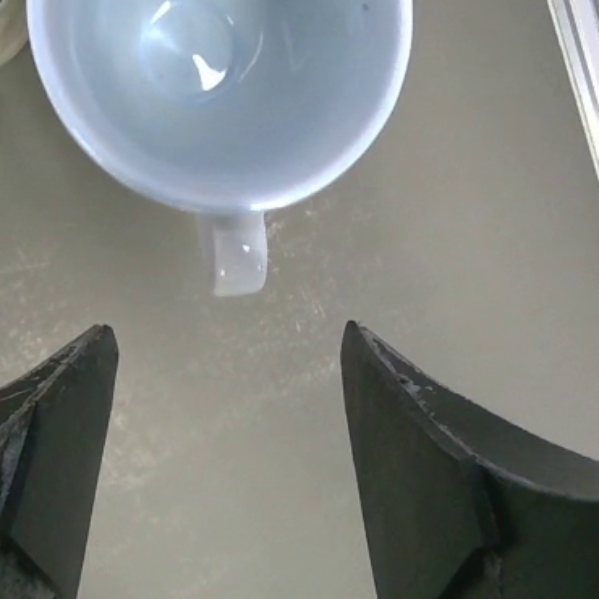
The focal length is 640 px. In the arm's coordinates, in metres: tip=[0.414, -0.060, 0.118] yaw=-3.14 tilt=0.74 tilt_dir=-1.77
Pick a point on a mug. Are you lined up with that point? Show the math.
Mug: at (220, 5)
Where the gripper would land, going straight down: (182, 268)
Gap right in the image ~ 0.012 m
Gap up in the image ~ 0.095 m
Image right, in the arm's axes = (cos(yaw), sin(yaw)) = (cos(-3.14), sin(-3.14)) = (-1.000, -0.002)
Image up, in the arm's axes = (-sin(yaw), cos(yaw)) = (0.002, -1.000)
Move = gap right * image right + gap up * image up = 0.012 * (-1.000, -0.002) + 0.095 * (0.002, -1.000) = (-0.012, -0.095) m
Goal = tip + move = (0.414, -0.060) + (-0.012, -0.095) = (0.402, -0.155) m
Distance to move = sqrt((-0.012)**2 + (-0.095)**2) = 0.096 m
Lined up (within 0.02 m)? 0.096 >= 0.02, so no
